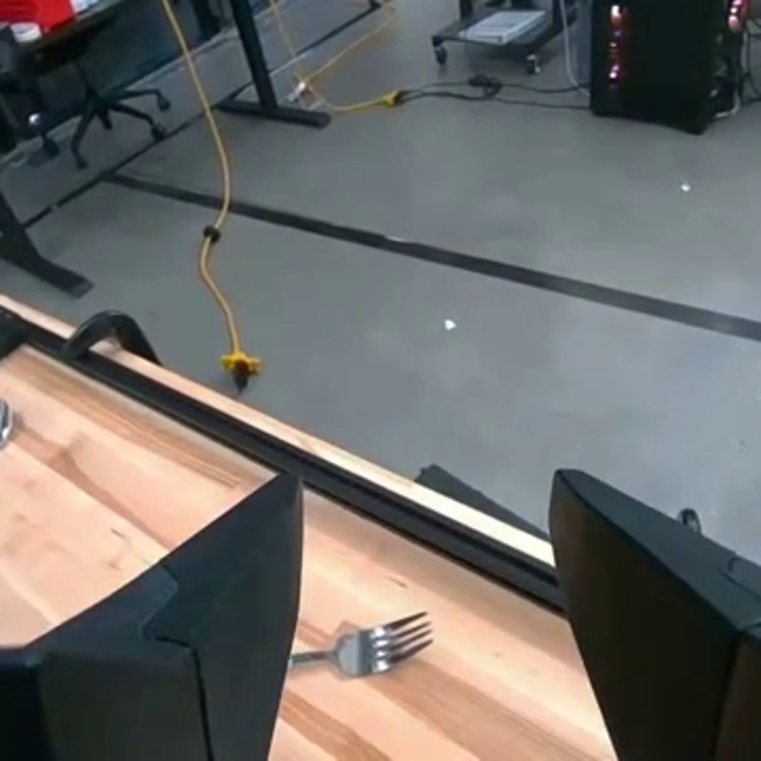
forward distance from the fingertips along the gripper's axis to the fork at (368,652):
24.5 cm
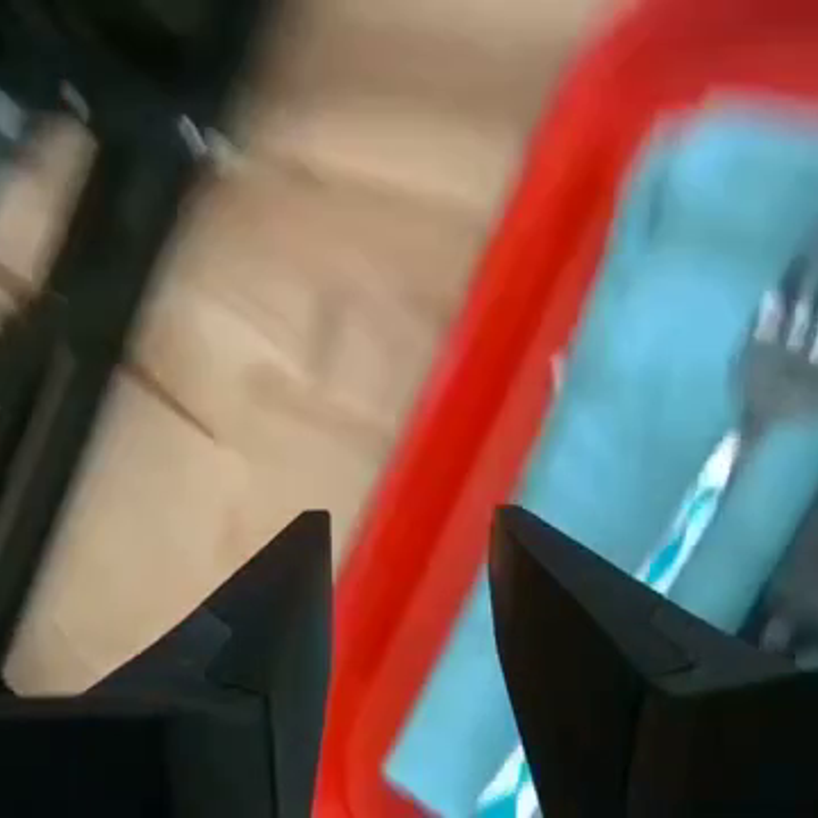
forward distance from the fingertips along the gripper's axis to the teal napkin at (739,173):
12.5 cm
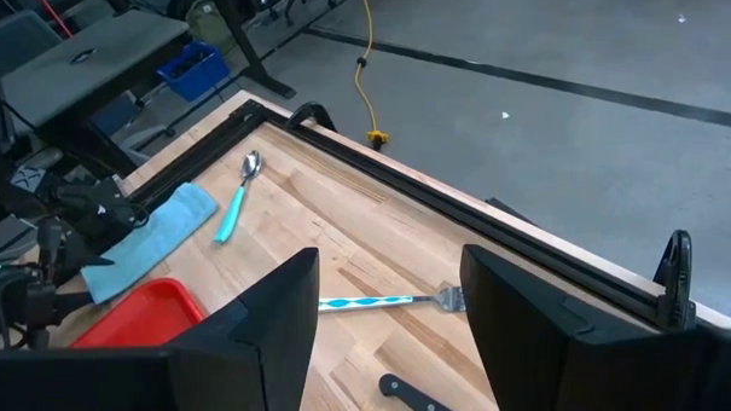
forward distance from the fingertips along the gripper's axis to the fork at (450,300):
26.0 cm
